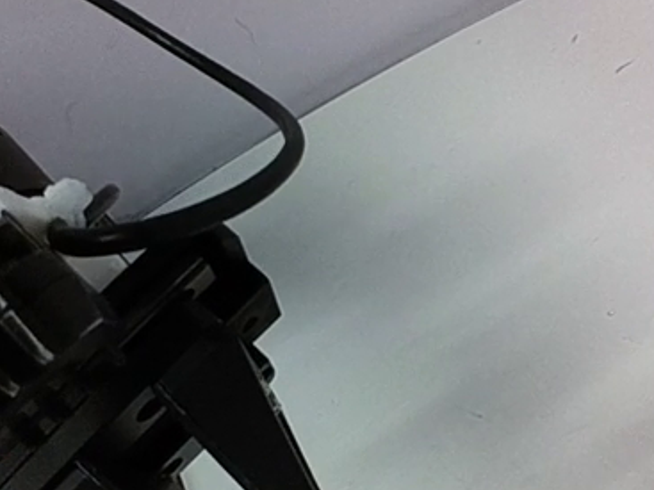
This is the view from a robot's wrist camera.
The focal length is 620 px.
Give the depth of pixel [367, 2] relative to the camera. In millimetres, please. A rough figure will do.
575 millimetres
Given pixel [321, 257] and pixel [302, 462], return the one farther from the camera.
pixel [321, 257]
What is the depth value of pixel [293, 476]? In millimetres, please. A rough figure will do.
131 millimetres
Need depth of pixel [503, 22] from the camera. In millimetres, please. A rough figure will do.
605 millimetres
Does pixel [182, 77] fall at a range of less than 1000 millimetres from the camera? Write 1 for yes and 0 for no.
1
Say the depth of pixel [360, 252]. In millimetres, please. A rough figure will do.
495 millimetres
